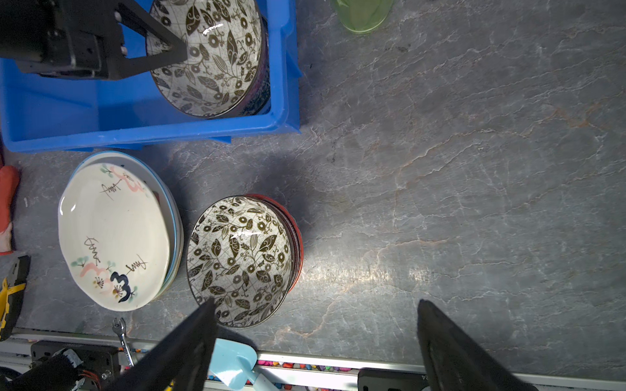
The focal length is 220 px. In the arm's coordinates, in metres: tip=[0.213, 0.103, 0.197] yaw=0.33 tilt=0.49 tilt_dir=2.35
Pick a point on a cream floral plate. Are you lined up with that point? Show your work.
Cream floral plate: pixel (240, 259)
Spot straight below the gripper: (347, 226)
Offset right in the image ≈ -0.124 m
Offset up in the image ≈ -0.034 m
Image right, in the arm's axes = (cos(yaw), sin(yaw)) = (cos(0.33), sin(0.33)) = (0.946, 0.324)
Image up, in the arm's axes = (-sin(yaw), cos(yaw)) = (-0.324, 0.946)
Move = offset right × image right + offset up × image up = -0.124 × (0.946, 0.324) + (-0.034) × (-0.324, 0.946) = (-0.106, -0.072) m
Target = tip + move = (0.213, 0.103) + (-0.106, -0.072) = (0.107, 0.031) m
Distance to move = √((-0.106)² + (-0.072)²) = 0.128 m
Lined up (within 0.02 m)? 0.128 ≥ 0.02, so no
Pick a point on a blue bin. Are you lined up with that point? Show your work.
Blue bin: pixel (57, 114)
Spot straight below the gripper: (347, 226)
Offset right in the image ≈ -0.398 m
Offset up in the image ≈ 0.141 m
Image right, in the arm's axes = (cos(yaw), sin(yaw)) = (cos(0.33), sin(0.33)) = (0.946, 0.324)
Image up, in the arm's axes = (-sin(yaw), cos(yaw)) = (-0.324, 0.946)
Move = offset right × image right + offset up × image up = -0.398 × (0.946, 0.324) + 0.141 × (-0.324, 0.946) = (-0.422, 0.004) m
Target = tip + move = (0.213, 0.103) + (-0.422, 0.004) = (-0.209, 0.107) m
Distance to move = √((-0.422)² + 0.004²) = 0.422 m
Lined up (within 0.02 m)? 0.422 ≥ 0.02, so no
